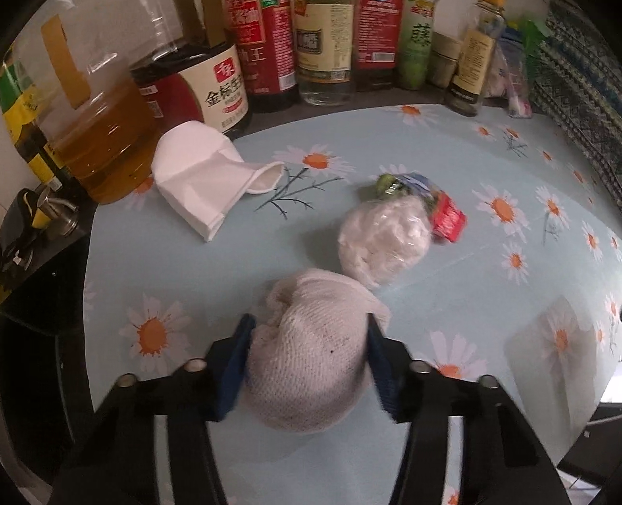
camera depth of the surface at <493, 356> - 12.2 cm
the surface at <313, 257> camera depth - 16.0 cm
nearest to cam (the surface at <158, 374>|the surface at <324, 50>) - the surface at <158, 374>
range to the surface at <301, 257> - 16.0 cm
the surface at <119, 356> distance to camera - 12.9 cm
